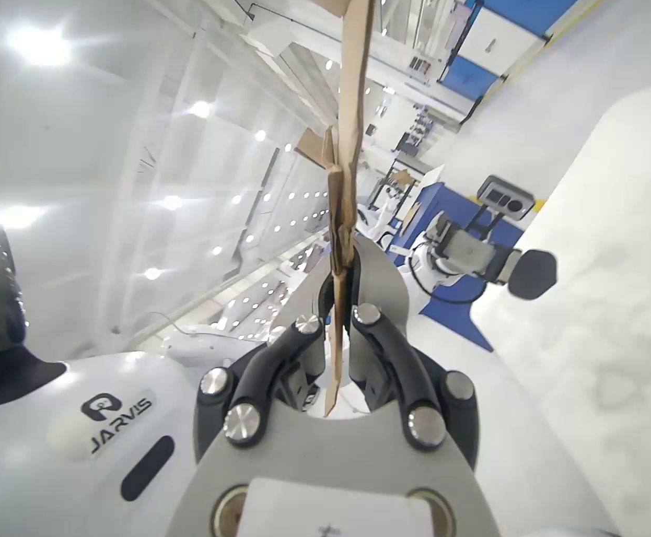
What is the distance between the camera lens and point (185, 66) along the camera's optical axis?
307.4cm

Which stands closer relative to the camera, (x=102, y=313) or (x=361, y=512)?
(x=361, y=512)

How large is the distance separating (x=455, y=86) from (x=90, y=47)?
5.62 m

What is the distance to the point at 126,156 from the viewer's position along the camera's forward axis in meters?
3.02

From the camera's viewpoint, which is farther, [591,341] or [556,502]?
[556,502]

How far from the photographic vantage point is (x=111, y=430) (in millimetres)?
234

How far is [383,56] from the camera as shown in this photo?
419.4 cm

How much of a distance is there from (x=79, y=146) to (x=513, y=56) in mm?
6002

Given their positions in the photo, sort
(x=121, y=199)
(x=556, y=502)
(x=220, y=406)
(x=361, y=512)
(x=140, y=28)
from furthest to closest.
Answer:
1. (x=121, y=199)
2. (x=140, y=28)
3. (x=556, y=502)
4. (x=220, y=406)
5. (x=361, y=512)

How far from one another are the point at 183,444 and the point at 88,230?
3.97m

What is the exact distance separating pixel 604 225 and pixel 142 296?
515.3 cm

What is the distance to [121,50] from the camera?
7.935ft

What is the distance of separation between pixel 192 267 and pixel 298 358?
211.70 inches

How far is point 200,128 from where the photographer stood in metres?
3.70

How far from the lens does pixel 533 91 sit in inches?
112.91

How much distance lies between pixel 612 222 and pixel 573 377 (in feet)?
0.89

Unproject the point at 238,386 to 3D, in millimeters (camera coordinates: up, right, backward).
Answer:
(-33, -24, -72)

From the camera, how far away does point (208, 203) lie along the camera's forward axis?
14.826ft

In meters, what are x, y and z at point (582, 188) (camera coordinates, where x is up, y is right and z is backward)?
(0.165, 0.540, -0.477)

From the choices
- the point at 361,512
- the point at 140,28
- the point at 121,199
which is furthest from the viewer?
the point at 121,199

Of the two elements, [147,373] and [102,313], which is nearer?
[147,373]

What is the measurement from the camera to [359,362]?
9.0 centimetres

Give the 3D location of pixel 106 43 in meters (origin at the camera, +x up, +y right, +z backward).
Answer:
(2.348, -2.307, -2.279)
